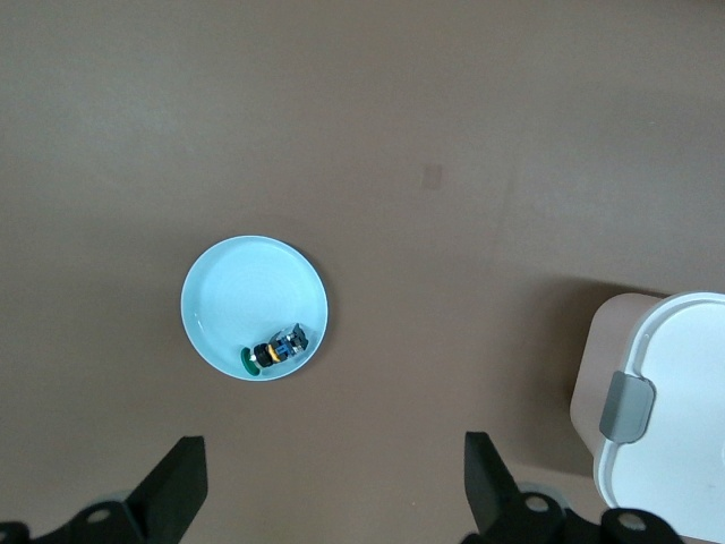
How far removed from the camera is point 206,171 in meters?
0.544

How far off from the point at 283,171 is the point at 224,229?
0.343ft

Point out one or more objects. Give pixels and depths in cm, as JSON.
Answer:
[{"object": "blue plate", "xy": [244, 285], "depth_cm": 56.1}, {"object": "box", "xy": [680, 421], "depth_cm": 40.1}]

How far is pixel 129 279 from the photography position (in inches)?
22.37

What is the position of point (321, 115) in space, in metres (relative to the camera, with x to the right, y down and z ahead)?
(-0.054, -0.195, 0.529)

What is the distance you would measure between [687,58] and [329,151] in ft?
1.403

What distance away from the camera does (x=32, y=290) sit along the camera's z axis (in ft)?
1.890

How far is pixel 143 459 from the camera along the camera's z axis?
604mm

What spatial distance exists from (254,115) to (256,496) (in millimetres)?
507

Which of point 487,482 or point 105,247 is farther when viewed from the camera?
point 105,247

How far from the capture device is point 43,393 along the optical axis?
1.956 ft

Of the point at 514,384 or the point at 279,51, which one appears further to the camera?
the point at 514,384

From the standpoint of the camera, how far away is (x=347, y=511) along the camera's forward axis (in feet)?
1.973

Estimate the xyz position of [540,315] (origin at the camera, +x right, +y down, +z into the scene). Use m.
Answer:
(0.220, 0.049, 0.551)

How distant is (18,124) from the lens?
21.52 inches

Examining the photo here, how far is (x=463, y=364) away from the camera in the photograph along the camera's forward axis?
1.853ft

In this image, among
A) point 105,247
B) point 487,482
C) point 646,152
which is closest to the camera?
point 487,482

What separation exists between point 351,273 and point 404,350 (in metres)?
0.121
